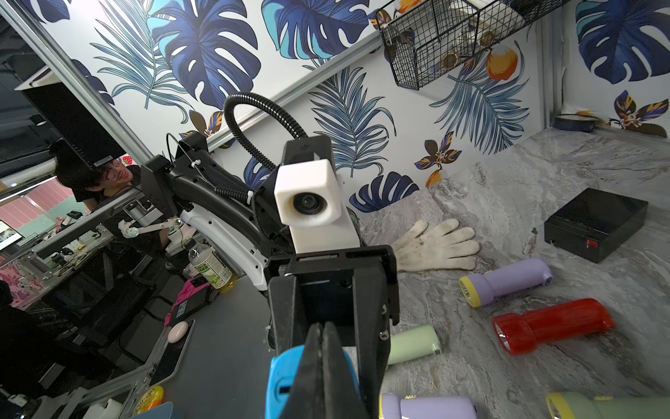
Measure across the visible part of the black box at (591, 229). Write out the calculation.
Real size ≈ 10.4 cm
Opposite edges: (585, 258), (601, 191)
Apparent size = √((601 - 585)² + (258 - 191)²) = 69 px
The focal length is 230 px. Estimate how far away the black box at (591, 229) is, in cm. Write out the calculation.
Distance = focal length · real size / apparent size = 230 · 10.4 / 69 = 34.7 cm
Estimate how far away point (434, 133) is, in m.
0.684
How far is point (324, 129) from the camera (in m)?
0.663
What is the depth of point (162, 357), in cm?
64.7
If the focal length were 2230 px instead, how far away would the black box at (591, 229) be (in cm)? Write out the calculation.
Distance = focal length · real size / apparent size = 2230 · 10.4 / 69 = 336.1 cm
